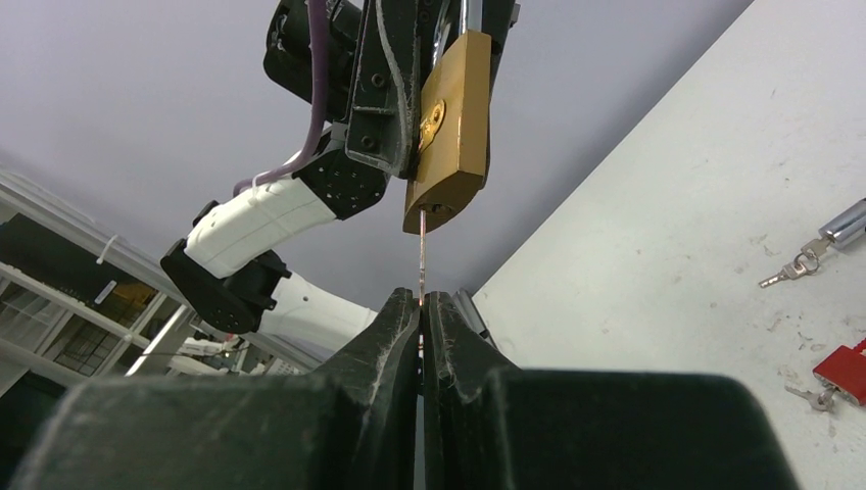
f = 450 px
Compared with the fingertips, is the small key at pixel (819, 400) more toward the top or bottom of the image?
bottom
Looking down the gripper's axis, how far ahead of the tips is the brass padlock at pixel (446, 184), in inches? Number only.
0.9
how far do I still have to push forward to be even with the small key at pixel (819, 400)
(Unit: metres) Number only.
0.044
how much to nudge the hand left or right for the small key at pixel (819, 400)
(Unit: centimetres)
right by 30.8
